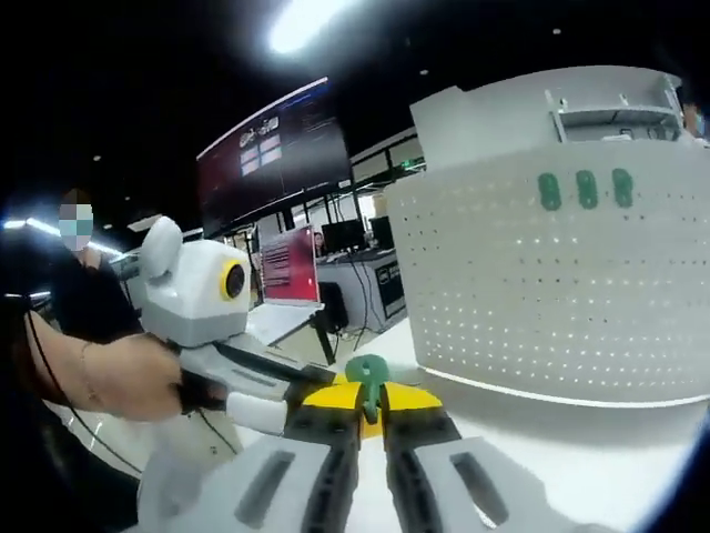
distance from camera to the small green hook at pixel <368, 375>, in m? Return JSON.
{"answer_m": 0.125}
Could you tell me how far apart point <269, 363> and the small green hook at pixel <368, 375> really are, in m? Return JSON.
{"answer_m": 0.065}
what depth is point <570, 287> at
Use m. Return JSON.
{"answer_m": 0.213}
By how much does the camera's distance to point <523, 114> exceed its distance to point <210, 225>, in m? Return JSON.
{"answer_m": 1.009}
Roughly how much farther back than point <520, 263> is point <282, 159>, in m? Return JSON.
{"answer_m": 0.309}
